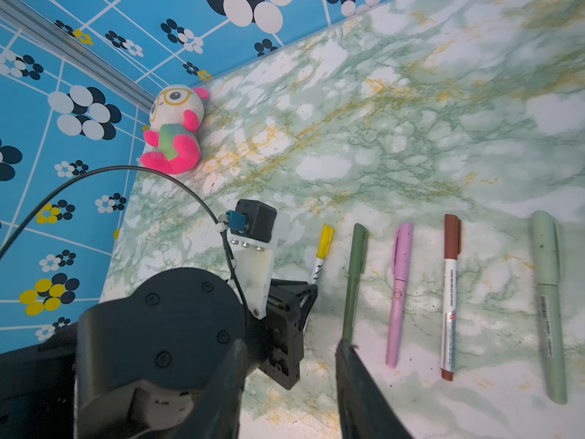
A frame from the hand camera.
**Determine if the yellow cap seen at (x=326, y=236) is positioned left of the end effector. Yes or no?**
No

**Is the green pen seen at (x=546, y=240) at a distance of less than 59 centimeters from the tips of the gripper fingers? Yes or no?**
Yes

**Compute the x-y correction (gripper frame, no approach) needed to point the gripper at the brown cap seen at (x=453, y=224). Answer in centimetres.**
Right 16.2 centimeters / down 3.0 centimeters

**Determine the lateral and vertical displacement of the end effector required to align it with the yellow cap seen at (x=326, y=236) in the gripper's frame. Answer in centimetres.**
Right 5.0 centimeters / down 7.6 centimeters

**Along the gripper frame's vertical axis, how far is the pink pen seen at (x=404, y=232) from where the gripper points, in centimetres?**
Down 4.6 centimeters

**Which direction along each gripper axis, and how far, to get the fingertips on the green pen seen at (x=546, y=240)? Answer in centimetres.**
Right 21.4 centimeters / down 2.2 centimeters / forward 10.7 centimeters

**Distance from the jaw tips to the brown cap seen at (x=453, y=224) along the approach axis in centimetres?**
14.6 centimeters

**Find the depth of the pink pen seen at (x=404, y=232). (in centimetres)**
26.0 centimeters

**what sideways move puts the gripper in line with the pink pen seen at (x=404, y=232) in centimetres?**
Right 12.5 centimeters

